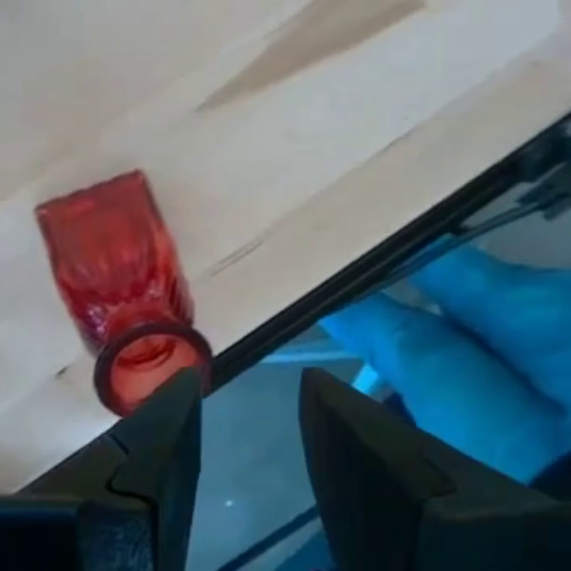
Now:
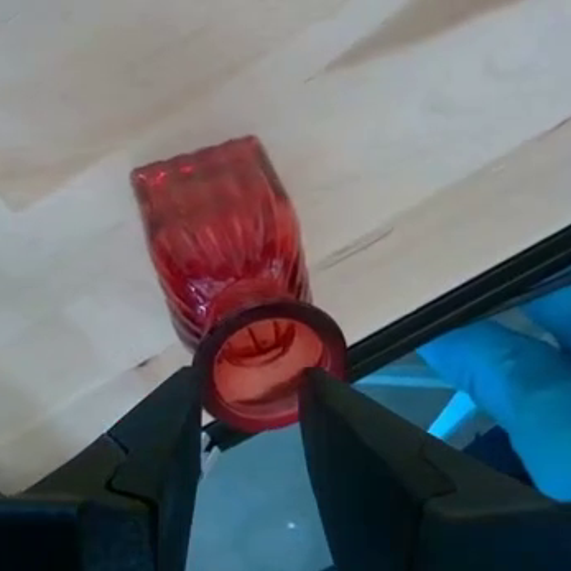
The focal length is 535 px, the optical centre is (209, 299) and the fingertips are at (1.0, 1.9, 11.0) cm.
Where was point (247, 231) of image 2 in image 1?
[133, 260]
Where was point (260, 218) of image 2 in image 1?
[144, 248]
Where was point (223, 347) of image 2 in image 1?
[117, 359]
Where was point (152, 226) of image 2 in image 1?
[54, 257]
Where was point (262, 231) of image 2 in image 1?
[145, 260]
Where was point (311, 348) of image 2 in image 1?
[187, 353]
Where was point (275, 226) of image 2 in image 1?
[156, 254]
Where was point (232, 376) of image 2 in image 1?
[129, 379]
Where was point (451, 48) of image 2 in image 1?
[296, 89]
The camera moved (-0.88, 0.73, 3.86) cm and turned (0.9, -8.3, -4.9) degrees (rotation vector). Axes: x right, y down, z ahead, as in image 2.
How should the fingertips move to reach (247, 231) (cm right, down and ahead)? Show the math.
In image 1: (133, 260)
Lens distortion: small
Corrected for the turn = (133, 260) rotated by (-0.9, 8.3, 4.9) degrees = (214, 266)
Disparity in y = 266 - 231 = 35 px
Pixels from centre = 266 - 299 = -33 px
Depth = (focal length × move down - pixels from centre × move ahead) / disparity = (535 × 0.73 - (-33) × 3.86) / 35 = (390.55 - (-127.38)) / 35 = 517.93 / 35 = 14.8 cm
Right of the camera = (x - centre x) × depth / focal length = (247 - 209) × 14.8 / 535 = 1.1 cm
Down from the camera = (y - centre y) × depth / focal length = (231 - 299) × 14.8 / 535 = -1.9 cm
From the fingertips = (right, down, depth) - fingertips = (1.1, -1.9, 14.8) - (1.0, 1.9, 11.0) = (0.1, -3.8, 3.8) cm
Between the fingers? no
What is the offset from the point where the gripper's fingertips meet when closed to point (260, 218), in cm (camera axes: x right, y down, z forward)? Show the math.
In image 1: (144, 248)
Lens distortion: small
Corrected for the turn = (144, 248) rotated by (-0.9, 8.3, 4.9) degrees = (226, 255)
Disparity in y = 255 - 218 = 37 px
Pixels from centre = 255 - 299 = -44 px
Depth = (focal length × move down - pixels from centre × move ahead) / disparity = (535 × 0.73 - (-44) × 3.86) / 37 = (390.55 - (-169.84)) / 37 = 560.39 / 37 = 15.1 cm
Right of the camera = (x - centre x) × depth / focal length = (260 - 209) × 15.1 / 535 = 1.4 cm
Down from the camera = (y - centre y) × depth / focal length = (218 - 299) × 15.1 / 535 = -2.3 cm
From the fingertips = (right, down, depth) - fingertips = (1.4, -2.3, 15.1) - (1.0, 1.9, 11.0) = (0.4, -4.2, 4.1) cm
Between the fingers? no
